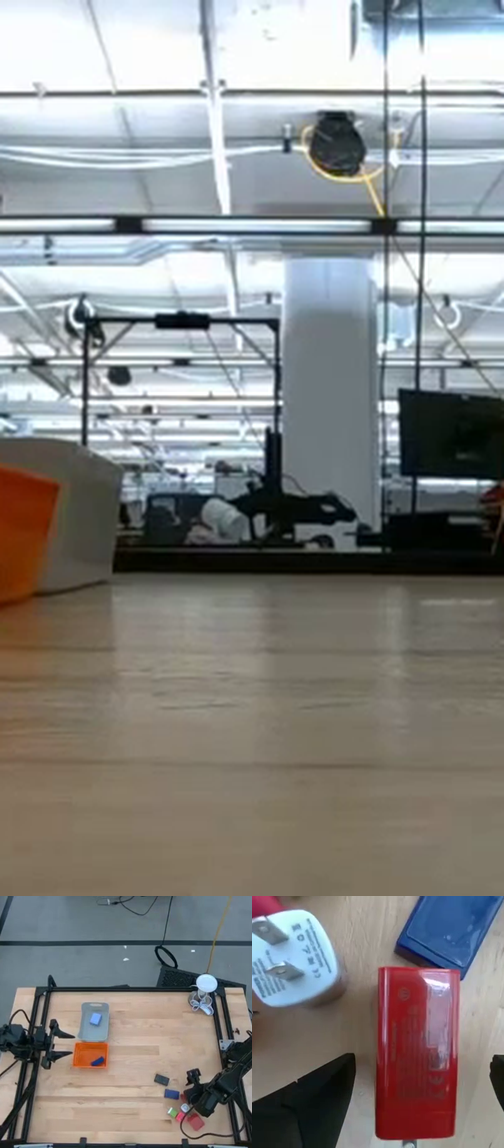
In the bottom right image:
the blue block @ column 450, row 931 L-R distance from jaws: 0.5 in to the right
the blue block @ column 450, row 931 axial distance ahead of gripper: 0.4 in
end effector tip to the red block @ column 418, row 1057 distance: 1.3 in
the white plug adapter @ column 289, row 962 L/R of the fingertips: left
